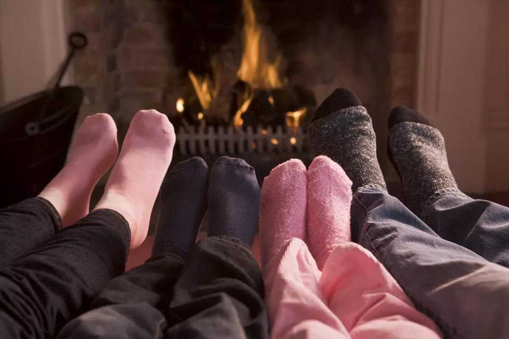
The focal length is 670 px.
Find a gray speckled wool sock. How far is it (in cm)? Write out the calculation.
Position in the image: (418, 157)
Opposite edges: (403, 106), (427, 206)
Span in the image = √((427 - 403)² + (206 - 106)²) = 103 px
Physical span ≈ 16.9 cm
Distance from the camera = focal length · physical span / span in the image = 670 · 16.9 / 103 = 109.9 cm
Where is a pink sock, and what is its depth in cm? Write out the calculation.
Position in the image: (139, 171)
Opposite edges: (131, 246), (155, 110)
Span in the image = √((155 - 131)² + (246 - 110)²) = 138 px
Physical span ≈ 22.2 cm
Distance from the camera = focal length · physical span / span in the image = 670 · 22.2 / 138 = 107.8 cm
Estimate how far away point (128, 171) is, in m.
1.054
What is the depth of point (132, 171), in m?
1.060
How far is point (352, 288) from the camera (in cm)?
70.8
